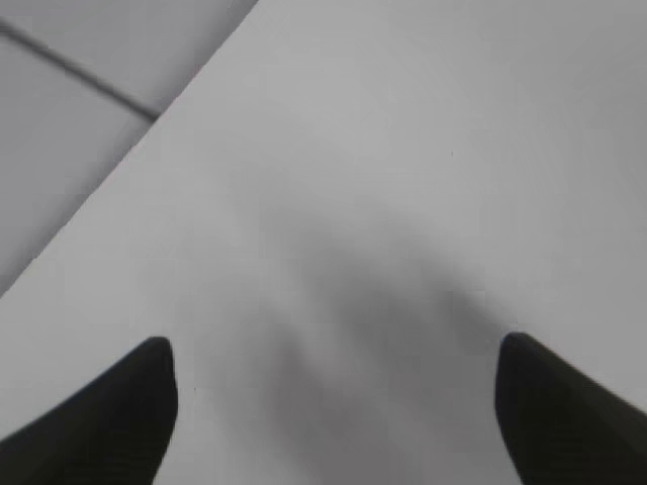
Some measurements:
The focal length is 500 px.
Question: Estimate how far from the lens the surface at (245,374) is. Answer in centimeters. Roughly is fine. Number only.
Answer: 25

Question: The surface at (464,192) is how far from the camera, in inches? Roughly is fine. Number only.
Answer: 9

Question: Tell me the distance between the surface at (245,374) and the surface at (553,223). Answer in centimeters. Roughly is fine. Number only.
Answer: 16

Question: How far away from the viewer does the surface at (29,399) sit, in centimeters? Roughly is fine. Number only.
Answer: 32

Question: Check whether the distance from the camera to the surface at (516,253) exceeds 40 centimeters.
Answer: no

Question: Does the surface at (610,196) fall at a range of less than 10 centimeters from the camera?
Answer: no

